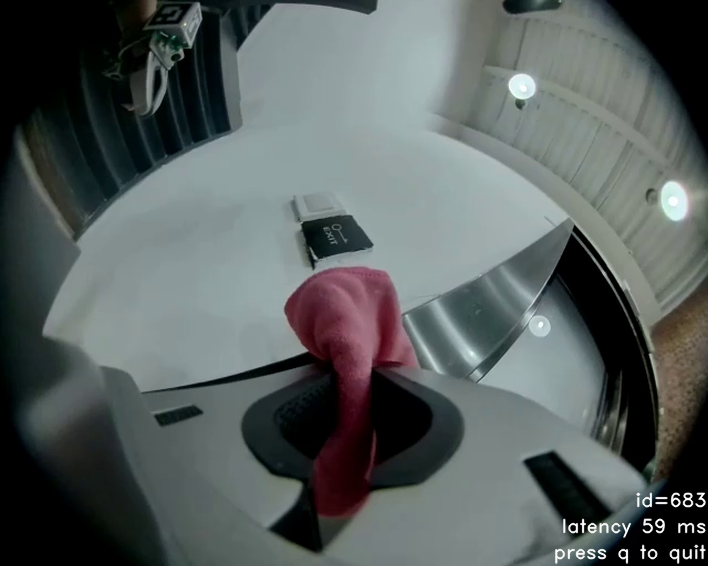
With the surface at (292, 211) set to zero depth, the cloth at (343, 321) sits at -180 mm.
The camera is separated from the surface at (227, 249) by 210 mm.
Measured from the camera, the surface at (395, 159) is 473 mm away.
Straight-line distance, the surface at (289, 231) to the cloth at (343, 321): 200 mm.
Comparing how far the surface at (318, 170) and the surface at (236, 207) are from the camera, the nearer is the surface at (236, 207).
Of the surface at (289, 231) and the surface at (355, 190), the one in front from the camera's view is the surface at (289, 231).
